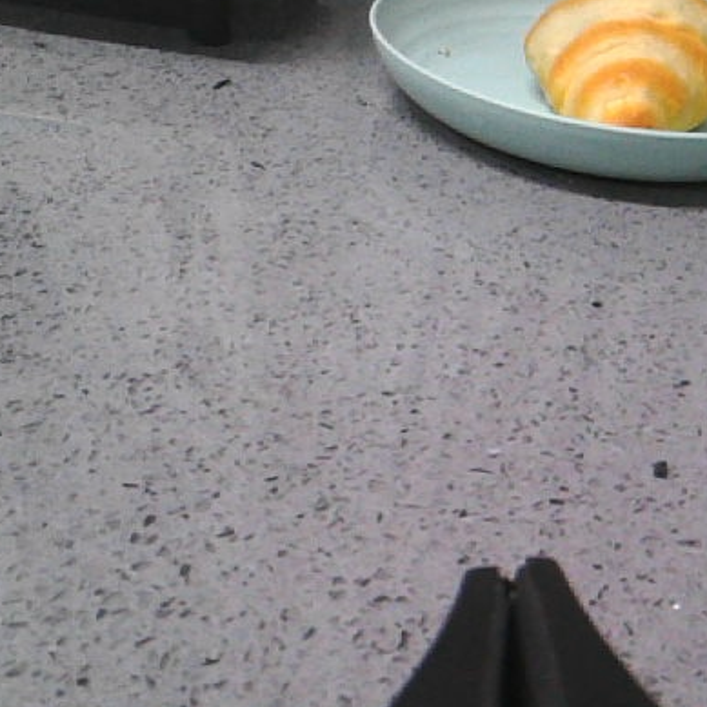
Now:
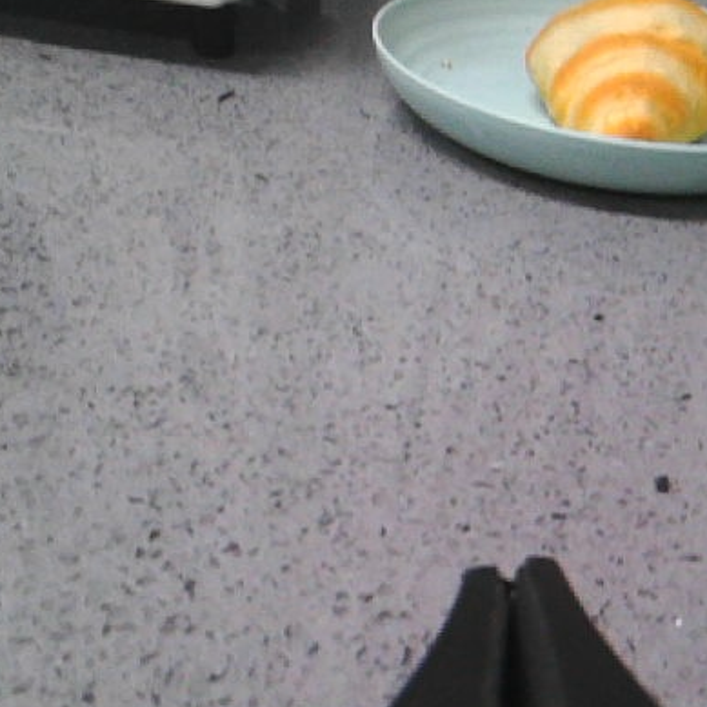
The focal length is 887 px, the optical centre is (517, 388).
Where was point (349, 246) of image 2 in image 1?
[346, 233]
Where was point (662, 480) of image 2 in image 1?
[660, 466]
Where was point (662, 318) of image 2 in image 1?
[660, 305]
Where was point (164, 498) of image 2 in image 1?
[159, 484]
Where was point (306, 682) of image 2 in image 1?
[302, 665]
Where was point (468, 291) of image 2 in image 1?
[465, 279]
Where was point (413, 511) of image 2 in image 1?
[410, 497]
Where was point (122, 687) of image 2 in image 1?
[117, 671]
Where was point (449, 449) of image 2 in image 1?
[447, 435]
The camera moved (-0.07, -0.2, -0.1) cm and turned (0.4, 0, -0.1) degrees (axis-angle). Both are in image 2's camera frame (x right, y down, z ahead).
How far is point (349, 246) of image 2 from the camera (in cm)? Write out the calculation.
Same point in image 1: (346, 233)
Lens distortion: small
With the camera's turn undone = (346, 233) rotated by (-0.4, 0, 0.1) degrees = (346, 239)
Disparity in y = 239 − 246 = -7 px, too small to triangulate
Depth ≈ 27.1 cm
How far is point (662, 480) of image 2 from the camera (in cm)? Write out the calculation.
Same point in image 1: (660, 466)
Lens distortion: small
With the camera's turn undone = (660, 466) rotated by (-0.4, 0, 0.1) degrees = (660, 472)
Disparity in y = 472 − 480 = -8 px, too small to triangulate
Depth ≈ 20.2 cm
